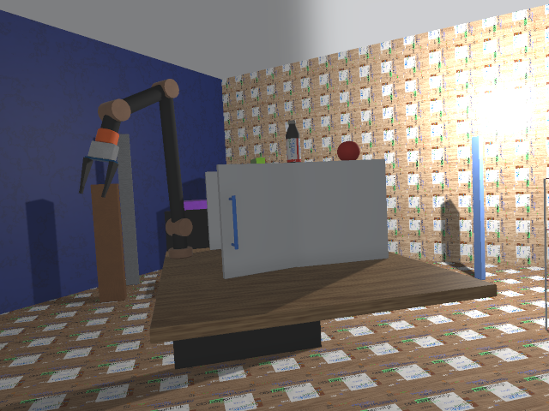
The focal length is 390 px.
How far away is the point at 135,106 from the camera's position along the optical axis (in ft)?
4.376

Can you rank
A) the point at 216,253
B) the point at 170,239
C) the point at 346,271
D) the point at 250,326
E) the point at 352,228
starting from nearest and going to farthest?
the point at 250,326
the point at 346,271
the point at 352,228
the point at 216,253
the point at 170,239

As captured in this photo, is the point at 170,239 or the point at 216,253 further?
the point at 170,239

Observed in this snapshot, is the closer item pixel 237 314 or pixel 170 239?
pixel 237 314

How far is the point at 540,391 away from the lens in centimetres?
169.9

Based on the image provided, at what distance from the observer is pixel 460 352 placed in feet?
6.928

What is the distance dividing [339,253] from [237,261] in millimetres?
346

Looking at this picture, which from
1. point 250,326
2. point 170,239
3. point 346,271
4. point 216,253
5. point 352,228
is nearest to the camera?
point 250,326

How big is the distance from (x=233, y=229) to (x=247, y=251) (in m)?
0.095

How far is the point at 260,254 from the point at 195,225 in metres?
0.965

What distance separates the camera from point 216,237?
5.457 feet

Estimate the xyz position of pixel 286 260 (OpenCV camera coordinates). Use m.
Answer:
(0.039, 0.173, 1.227)

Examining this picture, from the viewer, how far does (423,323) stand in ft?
8.380

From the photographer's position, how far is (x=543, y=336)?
88.69 inches

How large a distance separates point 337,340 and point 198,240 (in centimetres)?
103.4

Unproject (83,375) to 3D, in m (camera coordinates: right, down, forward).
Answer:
(-1.002, 0.894, 2.065)

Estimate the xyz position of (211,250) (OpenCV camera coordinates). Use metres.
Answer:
(-0.266, 0.190, 1.662)

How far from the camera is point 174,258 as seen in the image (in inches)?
59.12

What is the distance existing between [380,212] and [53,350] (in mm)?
2212

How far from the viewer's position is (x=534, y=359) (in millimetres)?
1993

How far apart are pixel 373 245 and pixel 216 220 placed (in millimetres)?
678

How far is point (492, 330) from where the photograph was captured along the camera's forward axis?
2387 mm
